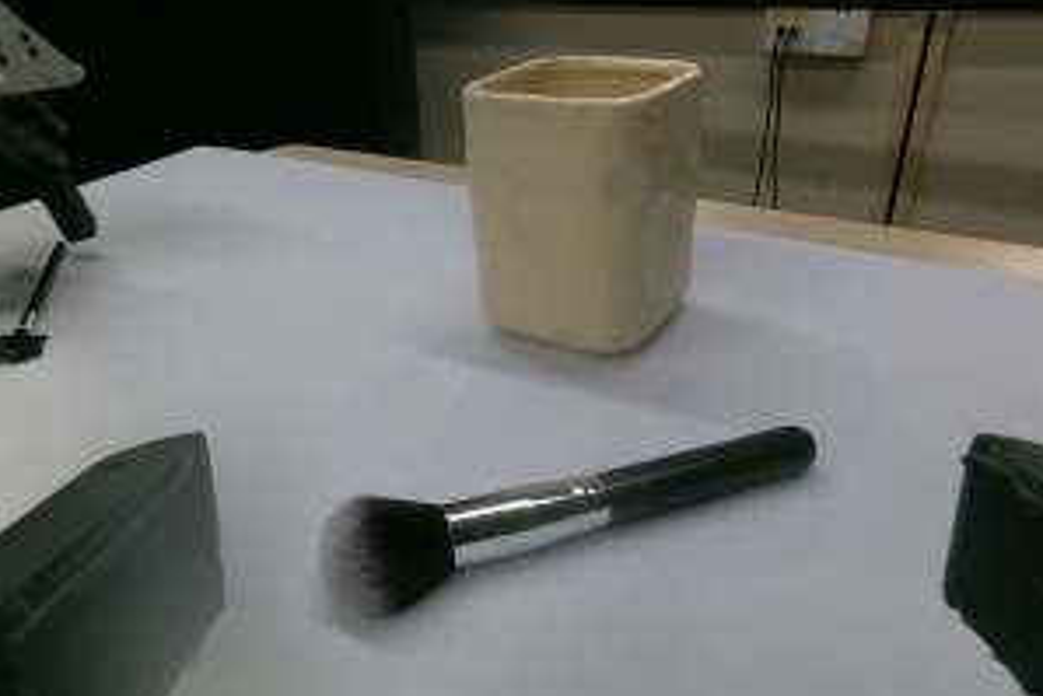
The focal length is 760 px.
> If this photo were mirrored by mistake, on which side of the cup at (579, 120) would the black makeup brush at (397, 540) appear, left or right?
right
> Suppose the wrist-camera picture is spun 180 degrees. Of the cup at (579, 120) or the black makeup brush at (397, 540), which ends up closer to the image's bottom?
the cup
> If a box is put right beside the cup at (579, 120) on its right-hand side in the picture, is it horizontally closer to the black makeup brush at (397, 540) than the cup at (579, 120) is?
no
